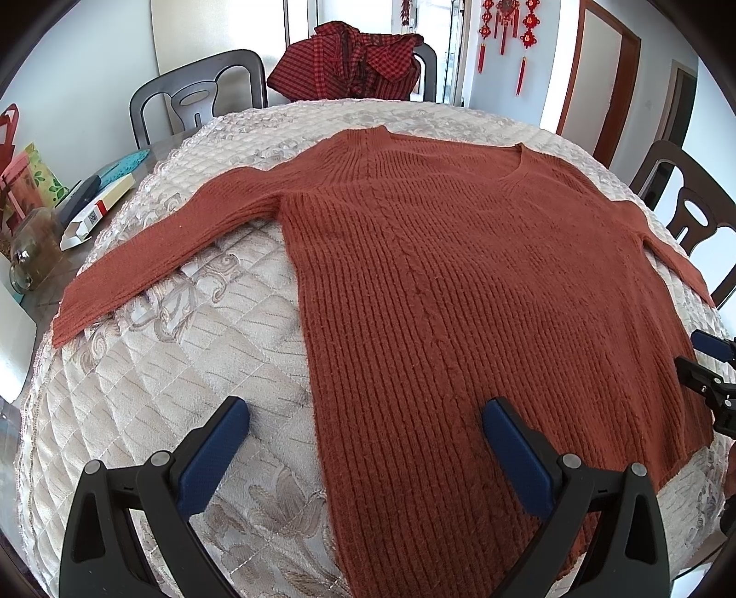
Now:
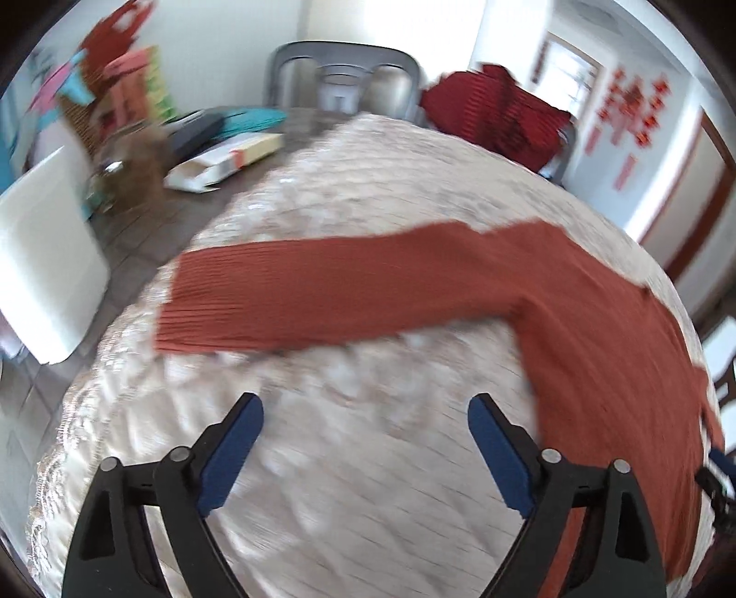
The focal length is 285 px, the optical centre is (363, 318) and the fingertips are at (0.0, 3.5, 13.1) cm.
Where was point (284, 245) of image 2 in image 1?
[115, 253]
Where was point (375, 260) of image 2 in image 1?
[166, 230]
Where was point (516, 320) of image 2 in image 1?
[277, 216]
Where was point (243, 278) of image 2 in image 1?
[90, 283]
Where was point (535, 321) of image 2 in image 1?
[293, 208]
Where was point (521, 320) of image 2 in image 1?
[279, 213]
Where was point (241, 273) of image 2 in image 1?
[91, 282]
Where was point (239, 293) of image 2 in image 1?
[88, 292]
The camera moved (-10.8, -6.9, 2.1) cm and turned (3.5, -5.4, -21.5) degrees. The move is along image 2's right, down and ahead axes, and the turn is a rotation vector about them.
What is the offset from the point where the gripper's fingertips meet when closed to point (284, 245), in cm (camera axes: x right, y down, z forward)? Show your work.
Same point in image 1: (115, 253)
Lens distortion: too large to triangulate
Depth ≈ 16.3 cm
Right of the camera ≈ -4.7 cm
Down from the camera ≈ -4.4 cm
Offset = (right, down, depth) - fingertips = (-4.7, -4.4, 16.3) - (0.0, 3.5, 13.1) = (-4.7, -7.9, 3.2) cm
If I closed now, would that point be between the fingertips? no
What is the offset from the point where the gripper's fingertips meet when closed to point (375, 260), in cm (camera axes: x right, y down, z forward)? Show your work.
Same point in image 1: (166, 230)
Lens distortion: too large to triangulate
Depth ≈ 16.9 cm
Right of the camera = (x - centre x) × depth / focal length = (375 - 363) × 16.9 / 285 = 0.7 cm
Down from the camera = (y - centre y) × depth / focal length = (260 - 318) × 16.9 / 285 = -3.4 cm
Offset = (right, down, depth) - fingertips = (0.7, -3.4, 16.9) - (0.0, 3.5, 13.1) = (0.7, -6.9, 3.8) cm
If I closed now, would that point be between the fingertips? no
